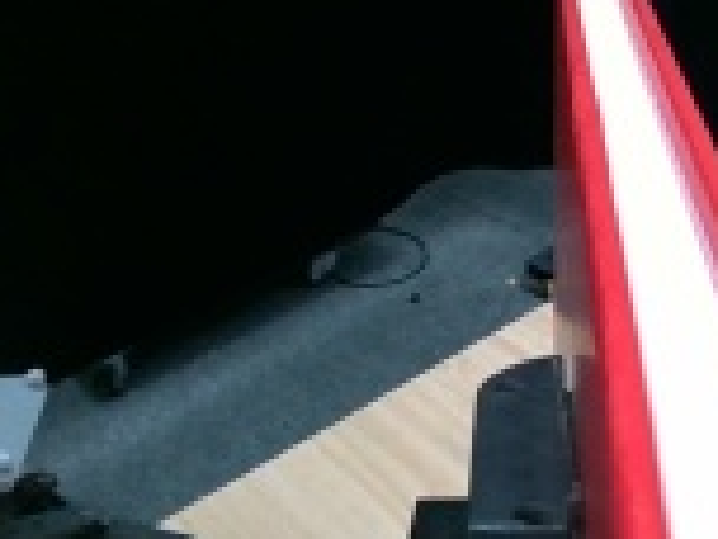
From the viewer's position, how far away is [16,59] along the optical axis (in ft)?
4.37

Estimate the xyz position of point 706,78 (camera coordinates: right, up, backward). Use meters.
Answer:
(0.524, 0.290, -1.518)

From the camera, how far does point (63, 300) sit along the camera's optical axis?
1504 millimetres

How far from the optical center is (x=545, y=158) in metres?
1.81

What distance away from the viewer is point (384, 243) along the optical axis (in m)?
1.97

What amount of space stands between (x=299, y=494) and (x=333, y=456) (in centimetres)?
2.9

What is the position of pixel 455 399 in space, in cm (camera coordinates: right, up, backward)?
(5.1, -6.7, -52.9)

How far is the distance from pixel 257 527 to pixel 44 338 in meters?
1.10

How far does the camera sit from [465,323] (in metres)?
1.70

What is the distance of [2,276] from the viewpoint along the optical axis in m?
1.44

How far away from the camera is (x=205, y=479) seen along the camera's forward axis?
148.4cm

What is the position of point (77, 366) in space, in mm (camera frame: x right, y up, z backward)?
(-396, -144, -1561)

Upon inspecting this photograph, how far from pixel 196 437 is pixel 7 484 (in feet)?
4.16

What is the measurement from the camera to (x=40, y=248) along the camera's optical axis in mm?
1450

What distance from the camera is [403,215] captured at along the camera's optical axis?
205.2cm

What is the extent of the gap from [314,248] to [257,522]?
49.05 inches

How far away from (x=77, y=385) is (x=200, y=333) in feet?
0.70
